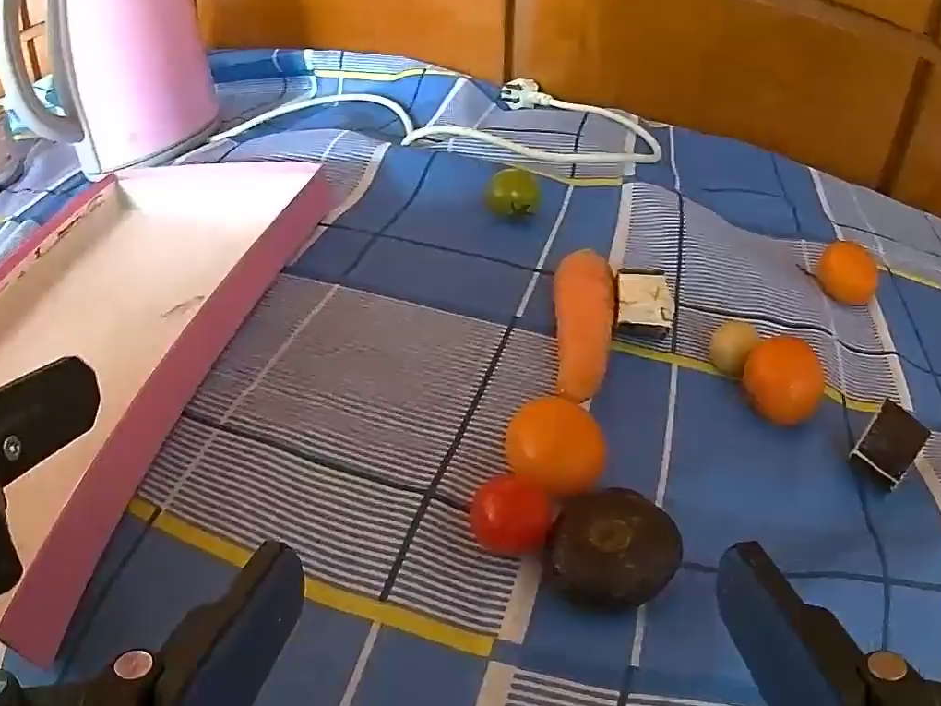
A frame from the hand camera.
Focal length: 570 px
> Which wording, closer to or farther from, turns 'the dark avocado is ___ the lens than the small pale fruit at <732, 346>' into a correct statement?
Closer to.
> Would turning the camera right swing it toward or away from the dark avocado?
Toward.
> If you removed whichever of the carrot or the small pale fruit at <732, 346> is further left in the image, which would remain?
The small pale fruit.
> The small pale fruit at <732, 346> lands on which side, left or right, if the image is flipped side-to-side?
Left.
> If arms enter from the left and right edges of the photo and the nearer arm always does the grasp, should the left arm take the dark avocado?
No.
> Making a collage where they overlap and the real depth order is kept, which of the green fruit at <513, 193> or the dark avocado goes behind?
The green fruit.
